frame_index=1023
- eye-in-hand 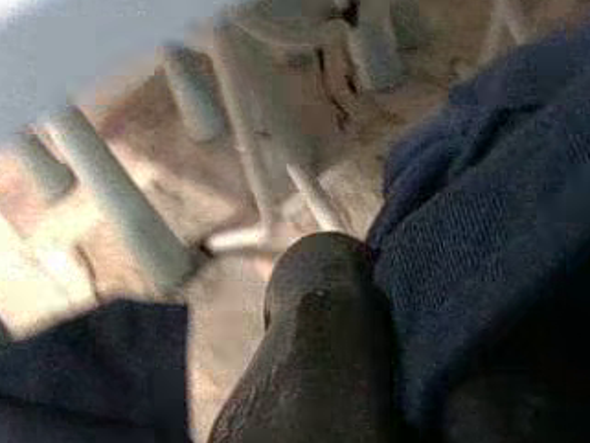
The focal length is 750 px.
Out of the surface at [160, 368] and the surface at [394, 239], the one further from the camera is the surface at [160, 368].
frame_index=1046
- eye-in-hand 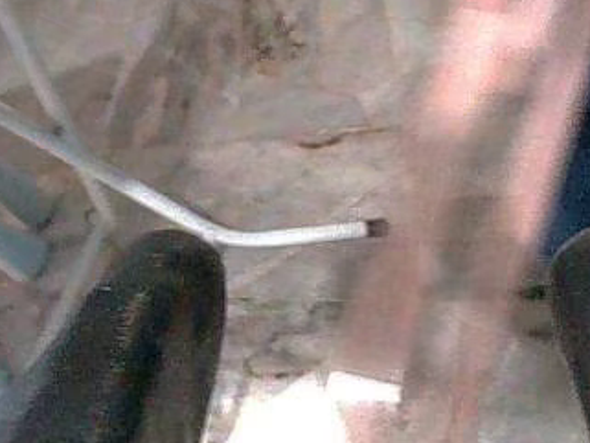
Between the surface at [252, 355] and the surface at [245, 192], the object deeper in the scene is the surface at [245, 192].
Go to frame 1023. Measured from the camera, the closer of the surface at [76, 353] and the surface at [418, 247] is the surface at [418, 247].
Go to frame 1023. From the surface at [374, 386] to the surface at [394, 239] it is 1.9 cm.
